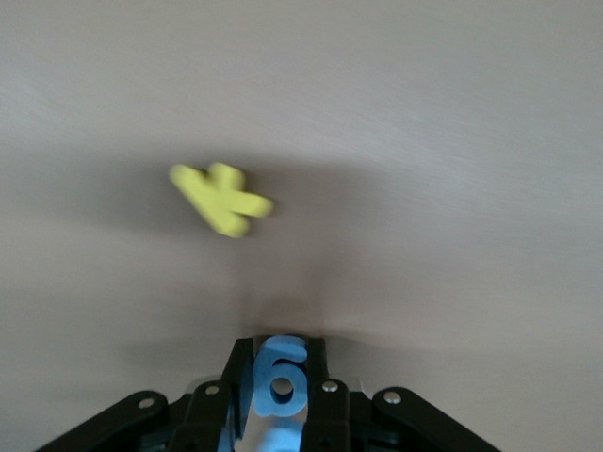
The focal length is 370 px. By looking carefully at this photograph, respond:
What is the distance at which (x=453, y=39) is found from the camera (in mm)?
142

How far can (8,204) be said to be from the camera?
155 millimetres

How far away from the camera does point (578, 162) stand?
14.7cm

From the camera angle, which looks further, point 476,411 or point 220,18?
point 476,411

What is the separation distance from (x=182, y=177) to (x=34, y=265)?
0.261 feet

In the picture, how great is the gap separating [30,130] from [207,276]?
95 mm

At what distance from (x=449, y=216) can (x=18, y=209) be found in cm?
18.3

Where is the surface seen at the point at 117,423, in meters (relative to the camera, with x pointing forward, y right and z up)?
(0.100, -0.052, -0.054)

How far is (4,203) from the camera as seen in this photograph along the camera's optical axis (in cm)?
15.5

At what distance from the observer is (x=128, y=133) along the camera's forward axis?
15.0 centimetres

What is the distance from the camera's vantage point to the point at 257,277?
157 millimetres

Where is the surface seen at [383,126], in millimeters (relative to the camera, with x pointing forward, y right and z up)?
(147, 32, 41)

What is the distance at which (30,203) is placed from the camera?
15.4cm

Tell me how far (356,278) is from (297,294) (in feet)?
0.09

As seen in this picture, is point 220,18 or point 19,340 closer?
point 220,18

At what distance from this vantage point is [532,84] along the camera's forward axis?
0.14m
